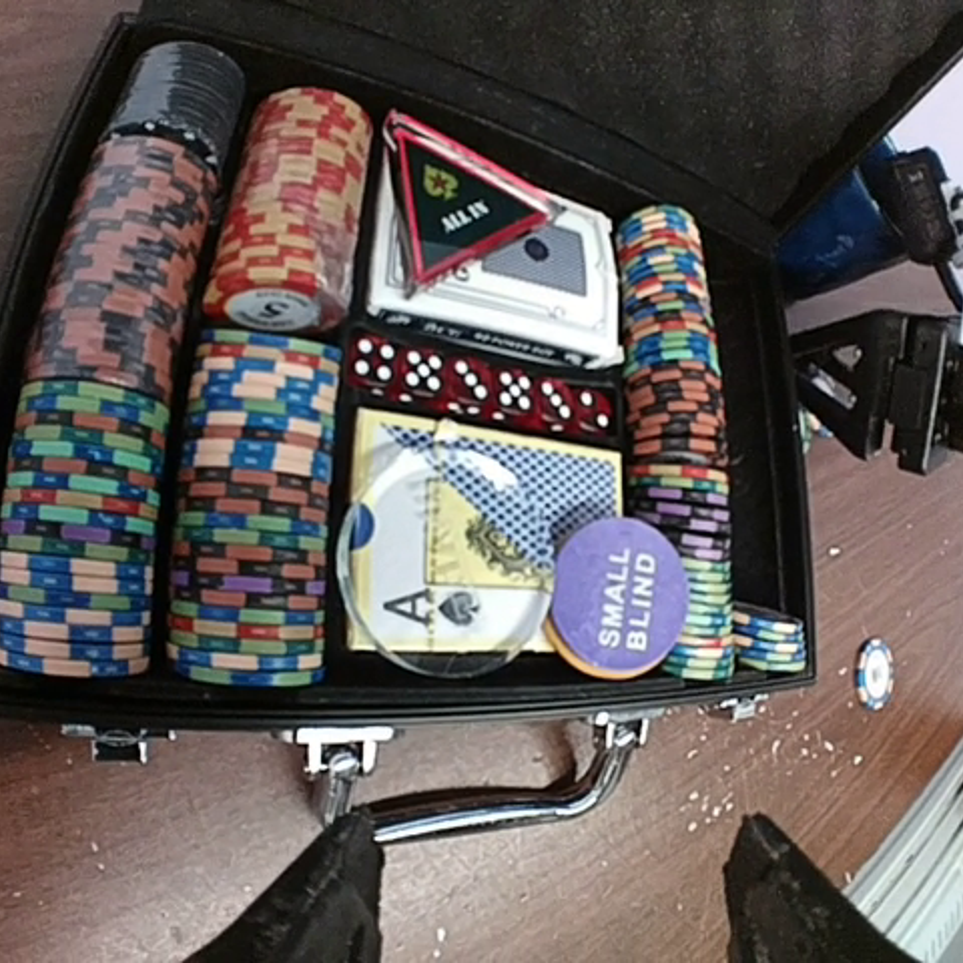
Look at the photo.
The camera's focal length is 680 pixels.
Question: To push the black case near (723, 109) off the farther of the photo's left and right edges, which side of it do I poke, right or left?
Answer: right

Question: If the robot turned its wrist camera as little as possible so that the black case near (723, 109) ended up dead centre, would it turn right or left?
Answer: right

